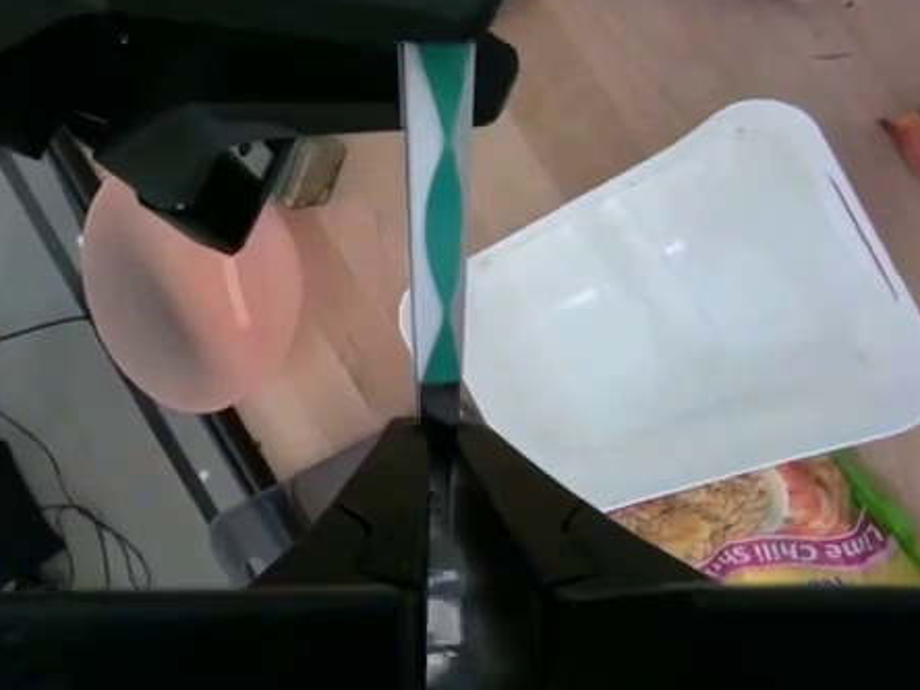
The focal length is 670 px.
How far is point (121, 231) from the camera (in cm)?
48.9
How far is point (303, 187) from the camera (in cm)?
42.6
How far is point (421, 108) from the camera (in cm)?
9.0
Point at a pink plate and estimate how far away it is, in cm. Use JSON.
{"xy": [195, 284], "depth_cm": 50.9}
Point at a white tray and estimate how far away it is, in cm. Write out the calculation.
Location: (693, 318)
Opposite edges: (604, 186), (759, 469)
Span in pixels = √((759 - 604)² + (469 - 186)²) = 323 px
Real span ≈ 15.6 cm
Depth = focal length · real span / span in pixels = 670 · 15.6 / 323 = 32.4 cm
